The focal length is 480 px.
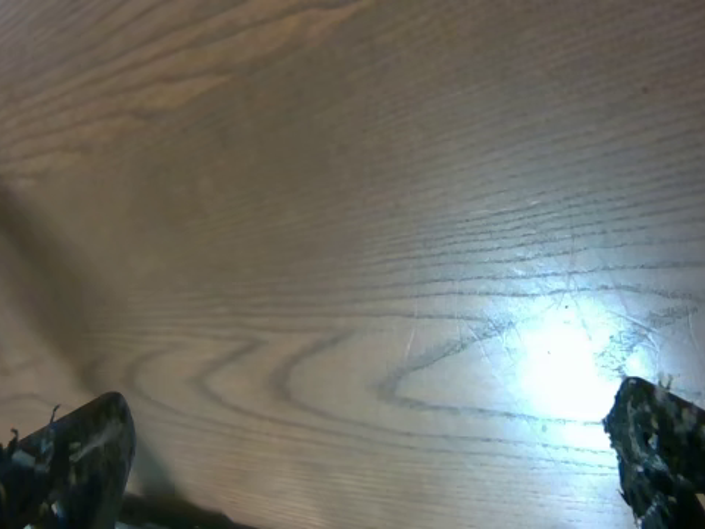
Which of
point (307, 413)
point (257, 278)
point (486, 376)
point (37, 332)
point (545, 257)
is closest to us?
point (545, 257)

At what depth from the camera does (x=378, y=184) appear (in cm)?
27.3

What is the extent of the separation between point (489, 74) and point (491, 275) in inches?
4.03

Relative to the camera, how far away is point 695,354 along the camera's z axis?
0.722 ft

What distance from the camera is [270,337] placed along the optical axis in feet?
1.18

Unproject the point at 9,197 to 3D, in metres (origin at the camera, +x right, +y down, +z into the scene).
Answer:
(-0.347, -0.068, 0.482)

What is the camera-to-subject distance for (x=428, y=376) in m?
0.30

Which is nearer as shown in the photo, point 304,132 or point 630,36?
point 630,36

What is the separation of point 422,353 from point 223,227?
166mm

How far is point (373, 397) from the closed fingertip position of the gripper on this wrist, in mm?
243

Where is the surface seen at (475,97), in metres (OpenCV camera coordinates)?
(0.060, -0.081, 0.230)

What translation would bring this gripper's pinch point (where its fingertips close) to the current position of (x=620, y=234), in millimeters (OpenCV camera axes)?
(124, -48, 124)

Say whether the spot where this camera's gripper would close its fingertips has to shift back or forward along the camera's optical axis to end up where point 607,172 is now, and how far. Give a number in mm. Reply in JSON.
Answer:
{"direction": "forward", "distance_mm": 118}

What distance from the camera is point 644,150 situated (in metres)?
0.20

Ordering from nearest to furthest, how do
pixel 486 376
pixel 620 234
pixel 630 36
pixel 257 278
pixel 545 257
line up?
pixel 630 36, pixel 620 234, pixel 545 257, pixel 486 376, pixel 257 278

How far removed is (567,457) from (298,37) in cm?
28.4

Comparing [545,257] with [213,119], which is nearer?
[545,257]

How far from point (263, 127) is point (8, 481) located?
0.26 m

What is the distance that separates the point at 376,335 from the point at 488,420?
8.6 centimetres

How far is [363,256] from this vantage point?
29.5 centimetres

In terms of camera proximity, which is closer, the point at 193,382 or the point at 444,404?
the point at 444,404

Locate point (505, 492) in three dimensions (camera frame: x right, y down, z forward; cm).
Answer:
(9.8, 14.6, 30.3)

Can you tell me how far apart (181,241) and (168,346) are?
11.4 centimetres

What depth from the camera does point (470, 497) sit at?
0.32 meters

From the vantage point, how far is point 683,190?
0.658 feet

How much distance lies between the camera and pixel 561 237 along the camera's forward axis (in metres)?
0.23

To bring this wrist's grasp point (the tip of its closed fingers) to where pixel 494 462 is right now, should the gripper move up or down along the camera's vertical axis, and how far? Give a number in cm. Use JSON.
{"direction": "down", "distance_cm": 9.0}
